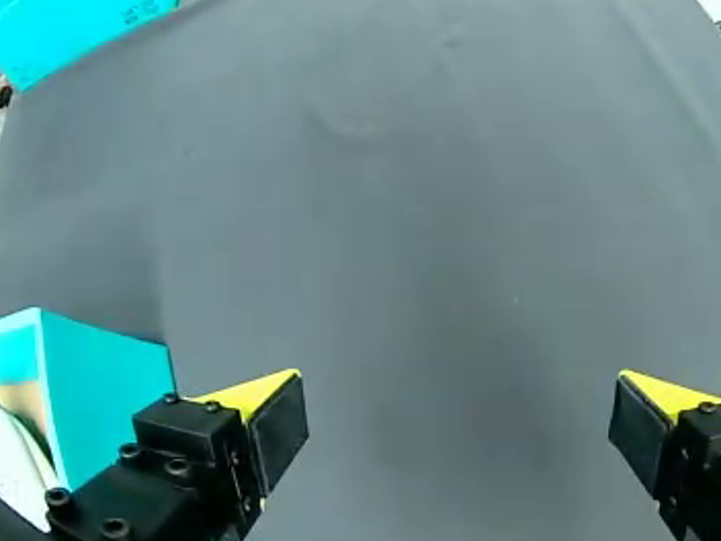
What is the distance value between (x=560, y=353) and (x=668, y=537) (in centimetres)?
18.5

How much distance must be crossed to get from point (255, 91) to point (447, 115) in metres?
0.185

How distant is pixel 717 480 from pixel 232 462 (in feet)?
0.293

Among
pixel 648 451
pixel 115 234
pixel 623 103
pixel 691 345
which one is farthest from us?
pixel 115 234

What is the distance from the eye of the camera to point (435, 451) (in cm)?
27.7

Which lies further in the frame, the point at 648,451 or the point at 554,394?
the point at 554,394

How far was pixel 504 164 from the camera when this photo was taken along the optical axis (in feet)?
1.058

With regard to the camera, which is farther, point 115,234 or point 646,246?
point 115,234

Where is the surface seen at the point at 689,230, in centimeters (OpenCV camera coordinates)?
(26.8, -2.6, 28.1)

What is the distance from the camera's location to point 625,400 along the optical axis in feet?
0.296

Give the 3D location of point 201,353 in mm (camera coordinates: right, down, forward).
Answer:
(-126, 66, 321)

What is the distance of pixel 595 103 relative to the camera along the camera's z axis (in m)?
0.325

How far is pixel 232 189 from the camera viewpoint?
13.93 inches

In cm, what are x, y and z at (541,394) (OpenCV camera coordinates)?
(12.1, 9.0, 27.4)

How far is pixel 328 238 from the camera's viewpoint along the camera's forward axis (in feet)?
1.078

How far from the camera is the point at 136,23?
0.437 meters

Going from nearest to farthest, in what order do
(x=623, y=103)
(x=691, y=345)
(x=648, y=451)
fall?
(x=648, y=451), (x=691, y=345), (x=623, y=103)

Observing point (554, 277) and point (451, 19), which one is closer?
point (554, 277)

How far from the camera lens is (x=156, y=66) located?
0.416 m

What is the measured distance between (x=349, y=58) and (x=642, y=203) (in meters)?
0.296

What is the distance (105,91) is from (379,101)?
0.342 m

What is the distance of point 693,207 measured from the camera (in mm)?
285

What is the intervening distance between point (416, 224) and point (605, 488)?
0.802 ft
